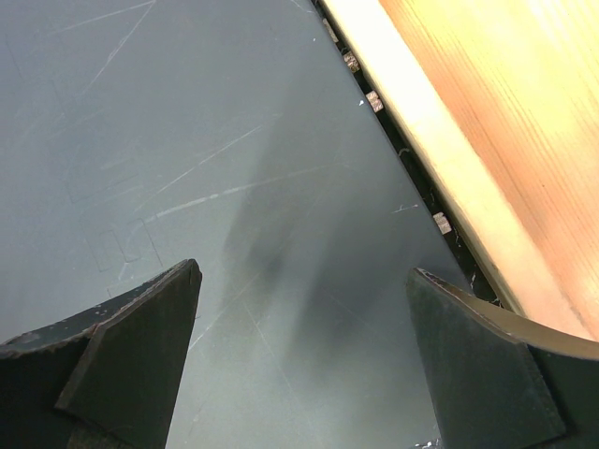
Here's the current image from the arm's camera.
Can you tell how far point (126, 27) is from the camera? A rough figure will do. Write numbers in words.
Nineteen centimetres
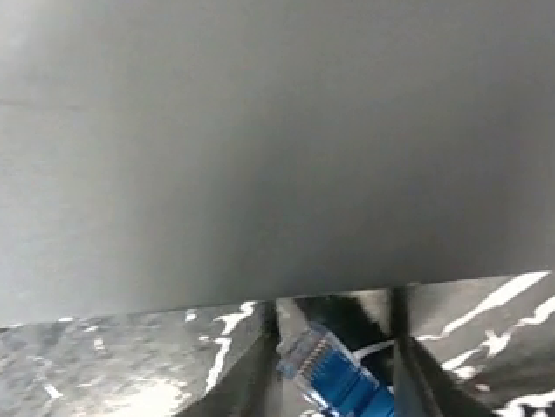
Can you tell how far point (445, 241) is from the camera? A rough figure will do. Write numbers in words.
Eight centimetres
